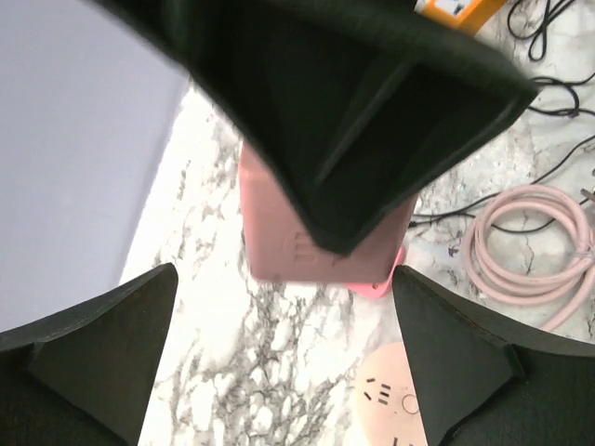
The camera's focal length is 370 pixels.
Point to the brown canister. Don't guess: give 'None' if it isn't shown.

None

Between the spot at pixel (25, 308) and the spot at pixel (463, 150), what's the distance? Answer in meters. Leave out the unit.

0.621

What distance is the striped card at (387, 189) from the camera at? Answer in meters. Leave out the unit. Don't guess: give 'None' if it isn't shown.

None

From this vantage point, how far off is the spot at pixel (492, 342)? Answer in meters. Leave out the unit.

0.073

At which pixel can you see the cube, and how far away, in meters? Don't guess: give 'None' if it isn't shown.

(278, 223), 0.131m

